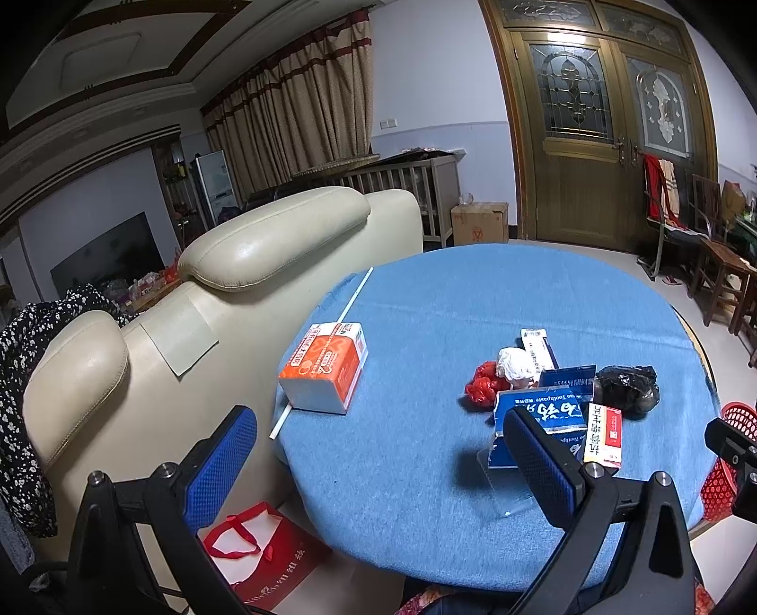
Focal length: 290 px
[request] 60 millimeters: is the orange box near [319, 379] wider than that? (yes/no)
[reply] Yes
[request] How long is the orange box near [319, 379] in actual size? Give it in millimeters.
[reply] Around 156 millimeters
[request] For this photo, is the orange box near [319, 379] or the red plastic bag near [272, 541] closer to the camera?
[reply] The orange box
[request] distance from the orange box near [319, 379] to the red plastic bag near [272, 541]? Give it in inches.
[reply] Around 20.7 inches
